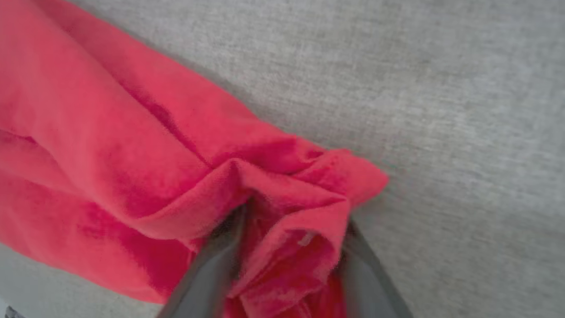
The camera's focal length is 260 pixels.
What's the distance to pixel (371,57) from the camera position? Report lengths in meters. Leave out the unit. 0.085
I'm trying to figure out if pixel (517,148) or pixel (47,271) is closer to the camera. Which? pixel (517,148)
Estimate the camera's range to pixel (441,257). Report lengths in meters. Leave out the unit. 0.086
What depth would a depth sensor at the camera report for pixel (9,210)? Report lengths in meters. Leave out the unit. 0.141
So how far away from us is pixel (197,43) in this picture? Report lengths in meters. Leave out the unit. 0.099
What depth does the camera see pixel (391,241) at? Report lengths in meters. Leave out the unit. 0.089
